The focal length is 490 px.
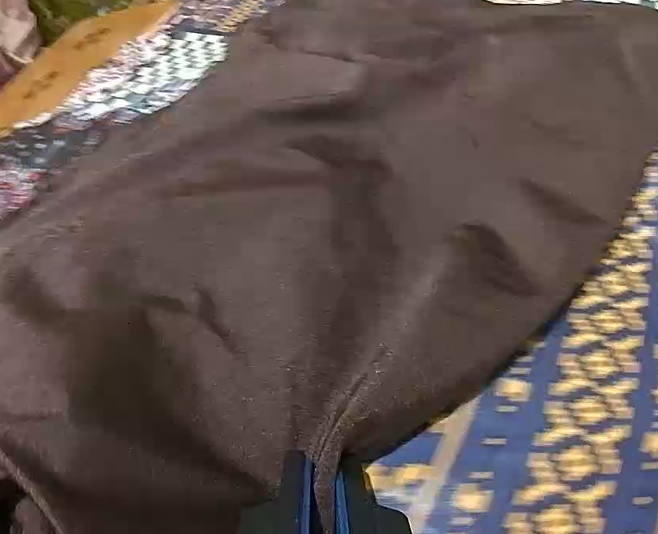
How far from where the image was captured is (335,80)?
0.749 feet

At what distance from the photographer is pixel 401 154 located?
0.627 ft

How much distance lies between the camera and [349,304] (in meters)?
0.14

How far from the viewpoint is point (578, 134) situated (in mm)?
179

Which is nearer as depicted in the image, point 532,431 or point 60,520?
point 60,520

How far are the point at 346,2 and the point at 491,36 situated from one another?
10.8 cm

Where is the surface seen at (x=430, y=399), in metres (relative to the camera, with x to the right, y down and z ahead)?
(0.027, 0.035, 0.125)

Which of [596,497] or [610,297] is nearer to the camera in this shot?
[596,497]

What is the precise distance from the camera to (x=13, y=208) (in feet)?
1.09

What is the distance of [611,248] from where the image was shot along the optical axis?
0.521 ft

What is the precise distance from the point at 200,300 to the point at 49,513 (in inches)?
3.07

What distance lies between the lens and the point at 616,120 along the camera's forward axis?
18.1cm

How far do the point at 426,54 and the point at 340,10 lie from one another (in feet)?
0.29

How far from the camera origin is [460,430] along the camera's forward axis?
122 millimetres

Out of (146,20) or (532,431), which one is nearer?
(532,431)

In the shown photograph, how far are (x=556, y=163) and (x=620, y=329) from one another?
0.226ft

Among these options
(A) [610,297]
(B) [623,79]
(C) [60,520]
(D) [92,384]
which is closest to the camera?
(C) [60,520]

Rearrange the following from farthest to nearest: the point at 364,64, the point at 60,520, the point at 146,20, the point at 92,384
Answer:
the point at 146,20 > the point at 364,64 > the point at 92,384 > the point at 60,520

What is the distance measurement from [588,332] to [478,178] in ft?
0.23

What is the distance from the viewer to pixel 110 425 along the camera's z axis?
109mm

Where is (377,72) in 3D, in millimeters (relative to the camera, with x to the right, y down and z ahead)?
(24, -97, 227)

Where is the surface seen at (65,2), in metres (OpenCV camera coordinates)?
(-0.886, -0.973, 1.341)

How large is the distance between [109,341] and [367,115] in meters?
0.14
